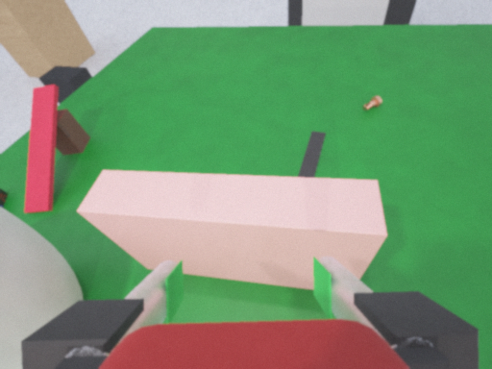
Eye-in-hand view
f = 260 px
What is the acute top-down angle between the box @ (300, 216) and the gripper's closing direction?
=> Around 11 deg.
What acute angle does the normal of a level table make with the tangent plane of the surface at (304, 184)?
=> Around 90 deg.
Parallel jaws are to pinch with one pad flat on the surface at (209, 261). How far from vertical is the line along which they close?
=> Around 90 deg.
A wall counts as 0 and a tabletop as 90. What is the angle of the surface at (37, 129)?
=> Around 62 deg.
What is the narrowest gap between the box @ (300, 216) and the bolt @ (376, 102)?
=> Around 10.8 inches.
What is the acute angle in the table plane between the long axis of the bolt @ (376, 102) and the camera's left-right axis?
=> Around 31 deg.
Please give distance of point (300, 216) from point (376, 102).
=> Around 14.6 inches.
